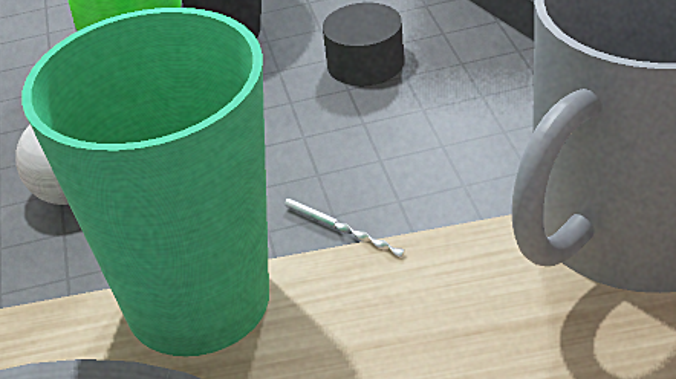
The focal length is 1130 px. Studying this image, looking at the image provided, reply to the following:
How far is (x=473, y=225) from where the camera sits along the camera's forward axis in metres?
0.45

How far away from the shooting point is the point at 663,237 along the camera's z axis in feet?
1.30

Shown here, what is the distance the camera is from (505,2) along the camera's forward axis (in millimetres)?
546

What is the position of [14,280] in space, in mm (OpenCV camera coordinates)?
(-130, 37, 450)

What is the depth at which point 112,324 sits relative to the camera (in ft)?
1.40

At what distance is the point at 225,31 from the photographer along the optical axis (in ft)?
1.25

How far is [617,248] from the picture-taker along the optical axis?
40.5 cm

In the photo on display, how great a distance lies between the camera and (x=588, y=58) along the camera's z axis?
362 millimetres

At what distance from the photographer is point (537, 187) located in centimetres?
36.2

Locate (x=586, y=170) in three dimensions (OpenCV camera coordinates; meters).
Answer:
(0.084, -0.007, 0.391)

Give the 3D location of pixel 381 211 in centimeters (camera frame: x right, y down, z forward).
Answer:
(1.7, 0.9, 46.1)

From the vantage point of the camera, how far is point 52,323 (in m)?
0.43
